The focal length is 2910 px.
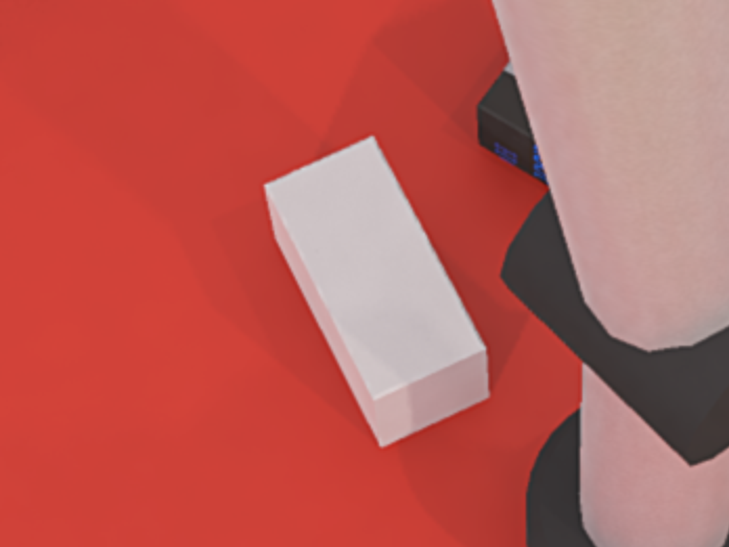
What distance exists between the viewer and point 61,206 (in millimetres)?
882

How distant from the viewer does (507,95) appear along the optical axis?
856 mm

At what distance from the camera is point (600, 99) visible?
0.488 metres

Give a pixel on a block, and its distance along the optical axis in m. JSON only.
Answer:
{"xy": [378, 292], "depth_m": 0.820}

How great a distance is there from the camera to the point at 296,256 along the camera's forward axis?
2.748 feet

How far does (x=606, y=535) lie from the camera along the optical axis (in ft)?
2.542

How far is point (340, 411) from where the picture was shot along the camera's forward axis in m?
0.851
